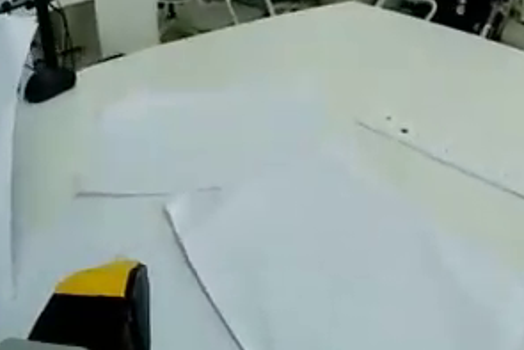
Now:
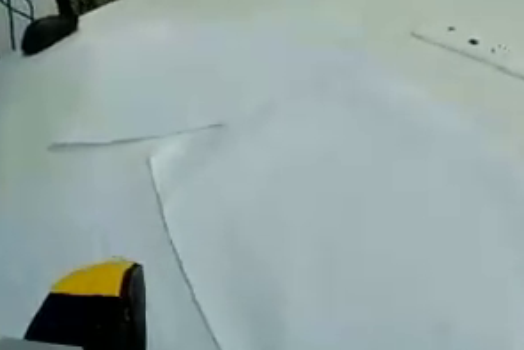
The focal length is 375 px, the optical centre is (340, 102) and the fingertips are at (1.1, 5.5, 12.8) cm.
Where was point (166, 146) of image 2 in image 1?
[175, 201]
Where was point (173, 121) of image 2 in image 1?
[174, 182]
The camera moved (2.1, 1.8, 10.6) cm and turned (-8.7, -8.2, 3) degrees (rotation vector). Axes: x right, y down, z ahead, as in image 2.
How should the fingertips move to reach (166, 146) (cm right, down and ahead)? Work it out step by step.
Match in image 1: (175, 201)
Lens distortion: large, but it has little effect on this depth
With the camera's turn undone = (175, 201) rotated by (8.7, 8.2, -3) degrees = (243, 145)
Disparity in x = 243 − 166 = 77 px
Pixels from centre = 243 − 340 = -97 px
Depth = (focal length × move right − pixels from centre × move ahead) / disparity = (375 × 2.1 − (-97) × 10.6) / 77 = (787.5 − (-1028.2)) / 77 = 1815.7 / 77 = 23.6 cm
Right of the camera ≈ -11.9 cm
Down from the camera ≈ 3.1 cm
From the fingertips = (right, down, depth) − fingertips = (-11.9, 3.1, 23.6) − (1.1, 5.5, 12.8) = (-13.0, -2.4, 10.8) cm
Would the fingertips close on that exact spot? no
